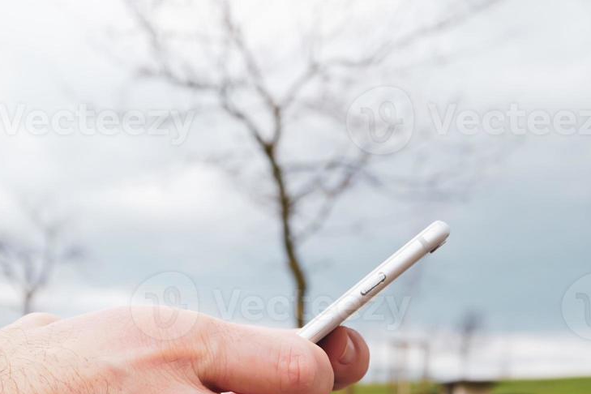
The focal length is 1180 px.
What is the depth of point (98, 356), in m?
0.371
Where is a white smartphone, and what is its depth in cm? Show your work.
Position in the image: (376, 281)
Endpoints: (305, 338), (447, 226)
Size in pixels = sqrt((447 - 305)**2 + (338 - 226)**2) = 181 px
Actual size ~ 6.2 cm
Distance = focal length * actual size / size in pixels = 1180 * 6.2 / 181 = 40.4 cm
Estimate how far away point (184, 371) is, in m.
0.370
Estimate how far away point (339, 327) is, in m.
0.408
